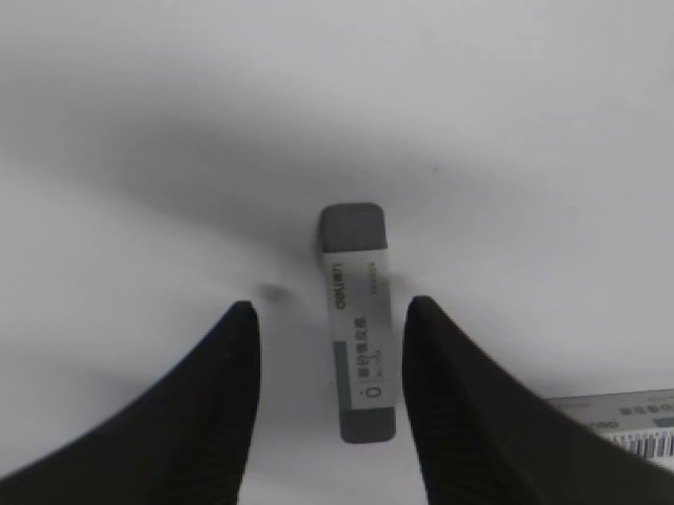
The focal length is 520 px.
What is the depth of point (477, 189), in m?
0.128
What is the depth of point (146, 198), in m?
0.132
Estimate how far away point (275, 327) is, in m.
0.142
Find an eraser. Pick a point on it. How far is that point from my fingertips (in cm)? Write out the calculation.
Where the fingertips would meet: at (334, 341), depth ≈ 12.1 cm
Eraser: at (352, 226), depth ≈ 12.7 cm
Forward = object depth - fingertip depth = 12.7 - 12.1 = 0.6 cm
Right of the fingertips ≈ 0.4 cm
Down from the fingertips ≈ -2.7 cm
Distance = √(forward² + right² + down²) = √(0.6² + 0.4² + (-2.7)²) = 2.8 cm
